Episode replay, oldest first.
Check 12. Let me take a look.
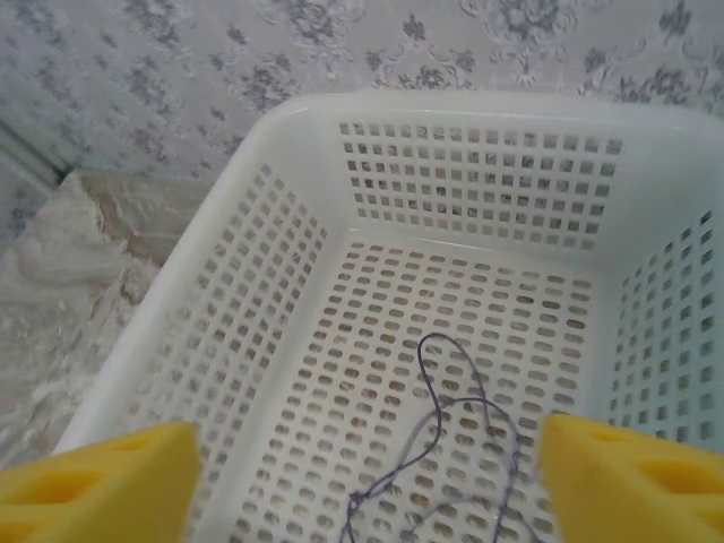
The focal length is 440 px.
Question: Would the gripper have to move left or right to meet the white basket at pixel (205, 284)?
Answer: left

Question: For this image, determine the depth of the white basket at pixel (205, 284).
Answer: 24.8 cm

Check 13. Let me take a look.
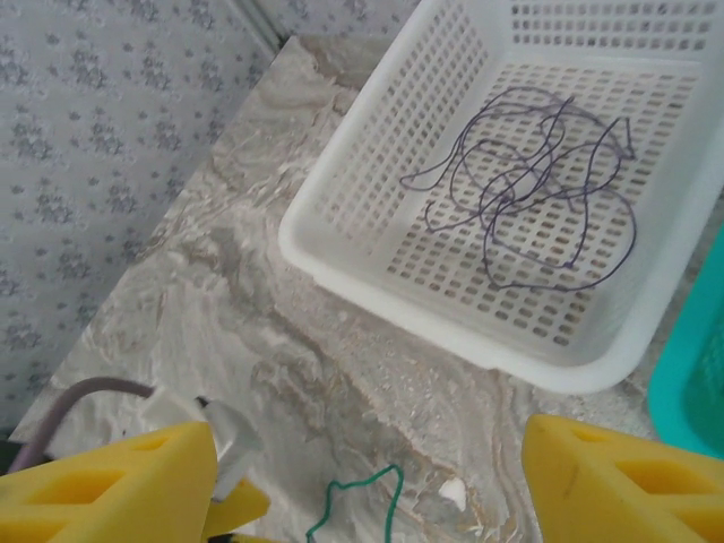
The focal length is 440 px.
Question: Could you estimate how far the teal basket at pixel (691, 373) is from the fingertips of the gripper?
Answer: 18.4 cm

